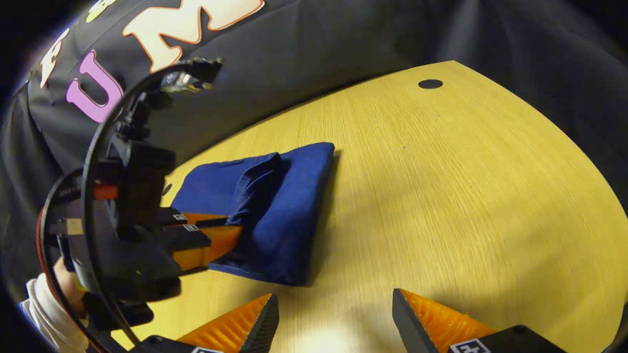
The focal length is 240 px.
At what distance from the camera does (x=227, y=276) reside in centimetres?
27.5

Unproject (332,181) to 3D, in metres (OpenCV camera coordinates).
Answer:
(0.026, 0.007, 0.316)

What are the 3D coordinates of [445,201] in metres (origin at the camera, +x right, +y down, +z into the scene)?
(0.145, 0.028, 0.219)

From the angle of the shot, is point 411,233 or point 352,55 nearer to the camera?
point 411,233

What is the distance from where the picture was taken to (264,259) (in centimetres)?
23.9

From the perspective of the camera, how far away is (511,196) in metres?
0.183

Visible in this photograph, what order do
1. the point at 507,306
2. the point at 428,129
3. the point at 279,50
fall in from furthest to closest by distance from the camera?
1. the point at 279,50
2. the point at 428,129
3. the point at 507,306

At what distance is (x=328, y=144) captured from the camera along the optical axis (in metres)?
0.343

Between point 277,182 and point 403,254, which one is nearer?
point 403,254

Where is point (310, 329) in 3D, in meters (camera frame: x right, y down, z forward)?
(-0.008, 0.173, 0.181)

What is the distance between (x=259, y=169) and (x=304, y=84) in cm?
31.5

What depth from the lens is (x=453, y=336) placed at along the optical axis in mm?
66

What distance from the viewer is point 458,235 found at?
187 millimetres

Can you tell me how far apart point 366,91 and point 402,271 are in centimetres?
42.5

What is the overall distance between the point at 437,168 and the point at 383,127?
13.4cm

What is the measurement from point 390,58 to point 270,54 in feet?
0.920

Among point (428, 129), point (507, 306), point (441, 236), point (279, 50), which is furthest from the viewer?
point (279, 50)

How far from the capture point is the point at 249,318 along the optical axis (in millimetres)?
102

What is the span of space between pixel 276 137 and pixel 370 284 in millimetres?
377

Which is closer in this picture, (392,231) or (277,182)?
(392,231)

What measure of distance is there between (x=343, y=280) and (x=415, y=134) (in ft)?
0.823

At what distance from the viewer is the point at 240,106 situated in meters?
0.530

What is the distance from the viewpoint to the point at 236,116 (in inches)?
21.60
